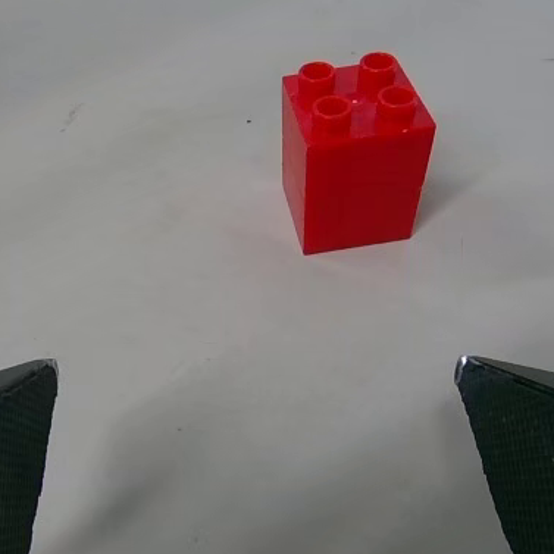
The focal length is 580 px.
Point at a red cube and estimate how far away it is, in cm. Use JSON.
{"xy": [357, 152], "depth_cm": 13.6}
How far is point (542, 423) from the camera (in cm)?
7.8
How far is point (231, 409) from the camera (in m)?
0.132
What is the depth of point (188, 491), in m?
0.121
